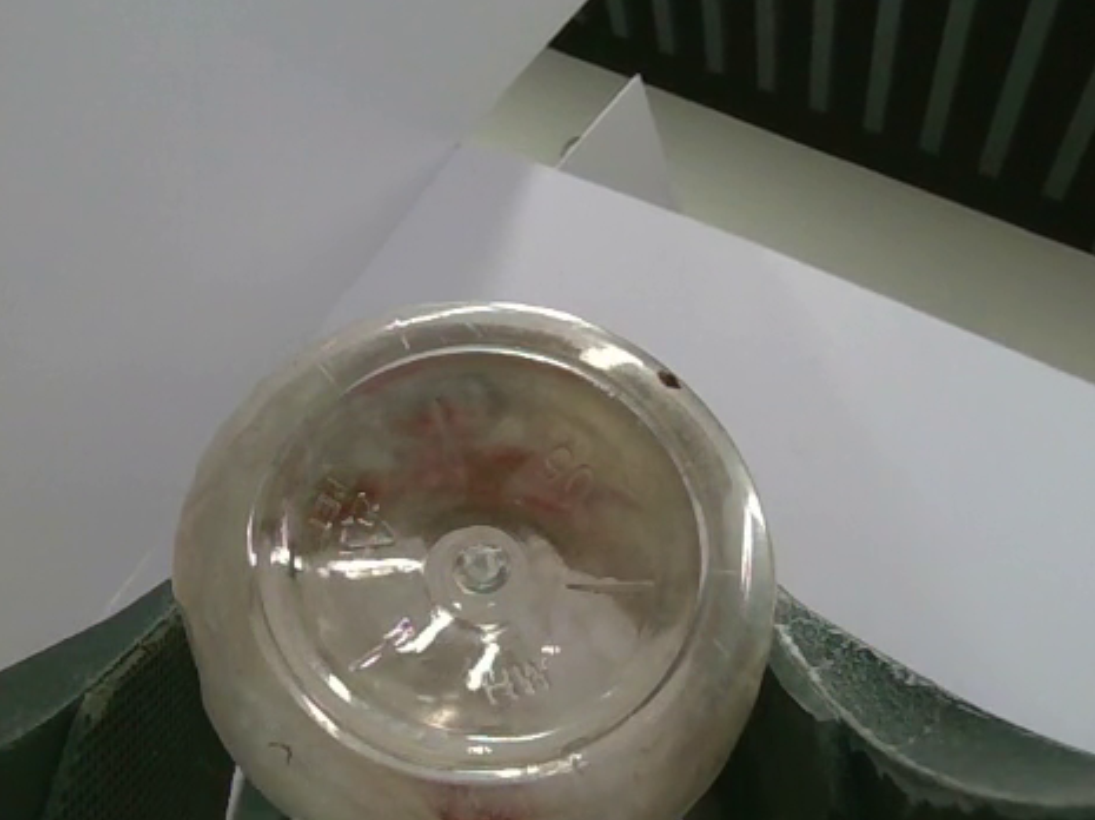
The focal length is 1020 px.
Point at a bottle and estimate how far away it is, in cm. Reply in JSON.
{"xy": [476, 592], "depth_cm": 9.4}
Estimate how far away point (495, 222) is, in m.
1.118
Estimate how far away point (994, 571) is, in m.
0.831
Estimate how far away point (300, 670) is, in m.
0.085
